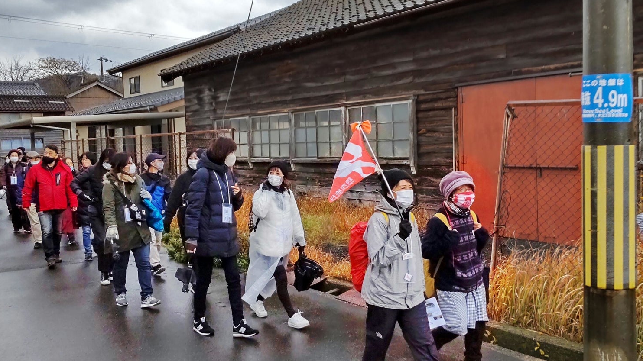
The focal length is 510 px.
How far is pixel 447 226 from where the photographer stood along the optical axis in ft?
11.4

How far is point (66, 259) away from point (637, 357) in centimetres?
794

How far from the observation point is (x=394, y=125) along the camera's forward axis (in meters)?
9.82

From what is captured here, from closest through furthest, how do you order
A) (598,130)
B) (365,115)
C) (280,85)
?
(598,130) → (365,115) → (280,85)

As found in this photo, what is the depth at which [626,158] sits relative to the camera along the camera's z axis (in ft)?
10.8

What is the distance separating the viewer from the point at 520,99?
7733 mm

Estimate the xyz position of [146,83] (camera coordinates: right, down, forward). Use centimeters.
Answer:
(-909, -506, 2654)

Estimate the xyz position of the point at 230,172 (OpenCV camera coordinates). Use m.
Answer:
(-0.90, -0.08, 5.03)

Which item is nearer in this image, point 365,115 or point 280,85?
point 365,115

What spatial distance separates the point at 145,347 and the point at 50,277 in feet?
11.3

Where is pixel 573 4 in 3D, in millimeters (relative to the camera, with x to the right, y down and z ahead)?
(3514, -2455, 7167)

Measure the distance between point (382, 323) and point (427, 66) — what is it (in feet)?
21.8

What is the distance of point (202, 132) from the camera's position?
40.8 ft

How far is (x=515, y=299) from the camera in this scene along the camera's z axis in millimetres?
4530

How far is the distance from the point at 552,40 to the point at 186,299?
6.12 meters

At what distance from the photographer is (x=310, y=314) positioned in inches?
209

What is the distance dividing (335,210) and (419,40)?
3.51m

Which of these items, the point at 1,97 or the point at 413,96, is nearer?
the point at 413,96

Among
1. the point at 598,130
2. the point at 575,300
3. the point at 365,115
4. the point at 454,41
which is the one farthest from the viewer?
the point at 365,115

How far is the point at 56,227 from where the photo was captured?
25.8 ft

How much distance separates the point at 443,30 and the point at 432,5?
62cm

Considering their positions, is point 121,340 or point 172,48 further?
point 172,48

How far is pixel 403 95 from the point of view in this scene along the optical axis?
9528 mm
